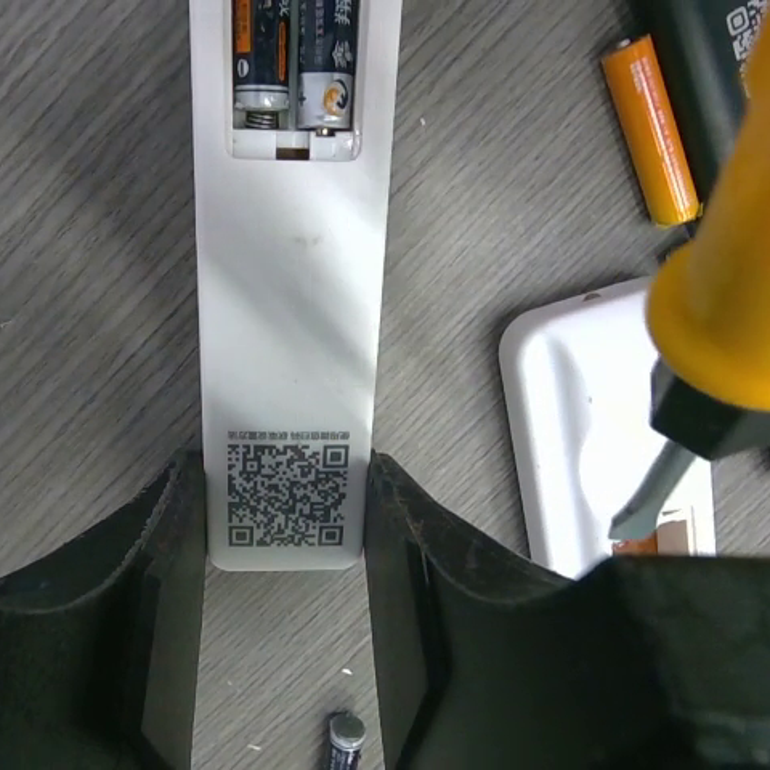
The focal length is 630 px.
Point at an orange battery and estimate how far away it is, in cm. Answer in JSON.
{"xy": [631, 71], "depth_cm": 13.9}
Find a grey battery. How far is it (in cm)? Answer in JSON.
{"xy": [328, 23], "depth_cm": 10.5}
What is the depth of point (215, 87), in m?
0.108
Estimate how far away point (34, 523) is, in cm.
15.0
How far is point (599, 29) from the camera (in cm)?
14.2
